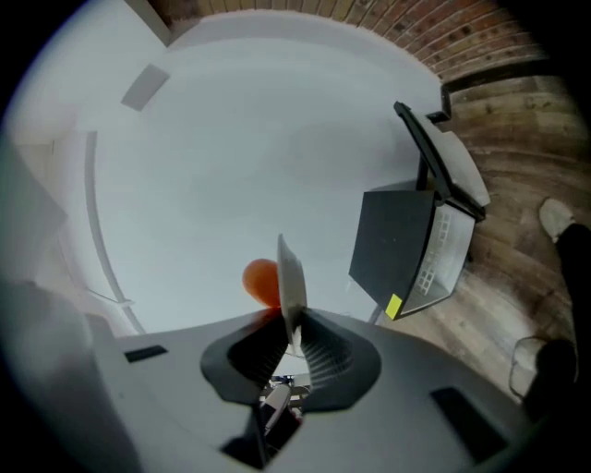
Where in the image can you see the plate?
[290,283]

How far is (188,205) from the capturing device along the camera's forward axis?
0.52 metres

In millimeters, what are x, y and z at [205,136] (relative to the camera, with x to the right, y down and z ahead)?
(-376, -414, 440)

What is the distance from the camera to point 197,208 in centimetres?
53.3

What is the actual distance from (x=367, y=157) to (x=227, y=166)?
0.61m

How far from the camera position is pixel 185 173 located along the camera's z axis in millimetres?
475

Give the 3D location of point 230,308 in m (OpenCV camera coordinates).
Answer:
(-0.393, 0.423, 0.729)

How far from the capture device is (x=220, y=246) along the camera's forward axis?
60.4 centimetres

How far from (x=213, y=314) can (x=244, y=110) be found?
3.562 feet

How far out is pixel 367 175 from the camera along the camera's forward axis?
579mm

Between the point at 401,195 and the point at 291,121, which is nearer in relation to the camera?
the point at 401,195

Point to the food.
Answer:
(260, 281)

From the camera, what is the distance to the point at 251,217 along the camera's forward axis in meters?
0.58

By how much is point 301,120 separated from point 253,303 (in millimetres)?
935

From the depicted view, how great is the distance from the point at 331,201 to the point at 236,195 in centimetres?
40.7

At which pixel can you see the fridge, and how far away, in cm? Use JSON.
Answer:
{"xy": [396, 243], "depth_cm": 40.0}

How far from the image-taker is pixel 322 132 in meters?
0.50

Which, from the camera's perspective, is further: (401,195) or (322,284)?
(322,284)

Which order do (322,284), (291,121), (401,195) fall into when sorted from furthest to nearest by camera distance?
(322,284)
(291,121)
(401,195)

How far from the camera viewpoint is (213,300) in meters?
0.70
